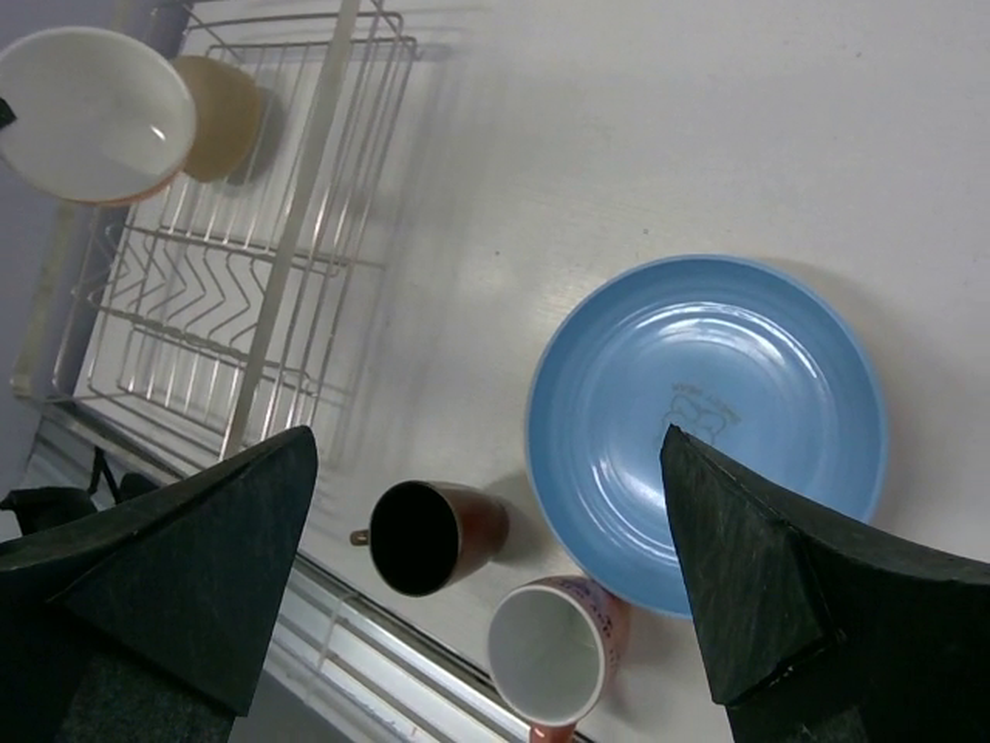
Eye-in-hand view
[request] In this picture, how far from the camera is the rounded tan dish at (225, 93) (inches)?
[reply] 21
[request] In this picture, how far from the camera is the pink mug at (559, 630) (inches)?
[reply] 14
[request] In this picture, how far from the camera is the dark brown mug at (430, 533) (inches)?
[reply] 16
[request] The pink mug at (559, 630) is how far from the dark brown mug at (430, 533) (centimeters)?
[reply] 11
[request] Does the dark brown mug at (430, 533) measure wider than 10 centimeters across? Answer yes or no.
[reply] No
